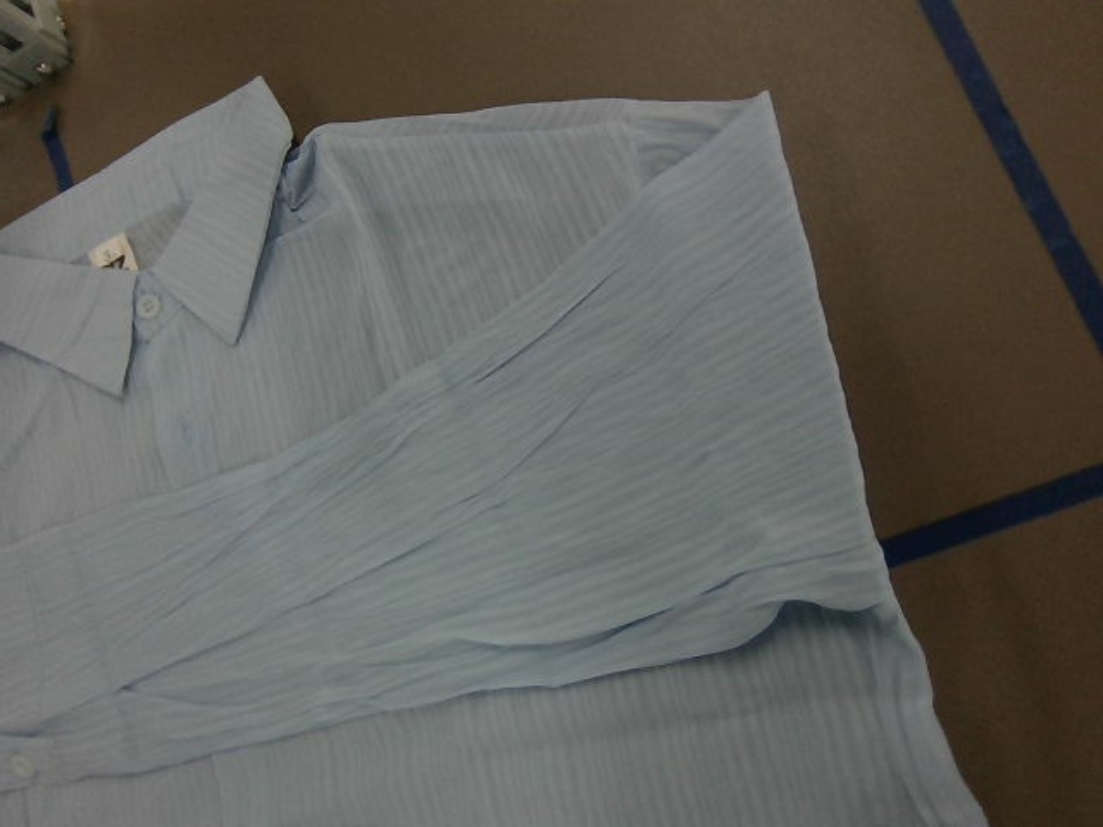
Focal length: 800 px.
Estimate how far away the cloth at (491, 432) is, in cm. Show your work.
Physical size ≈ 24.3 cm
Opposite edges: (485, 689), (499, 110)
Apparent size = √((499 − 485)² + (689 − 110)²) = 579 px
Depth = focal length × physical size ÷ apparent size = 800 × 24.3 ÷ 579 = 33.6 cm
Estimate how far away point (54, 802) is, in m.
0.37
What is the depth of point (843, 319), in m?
0.29
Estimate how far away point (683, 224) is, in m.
0.31
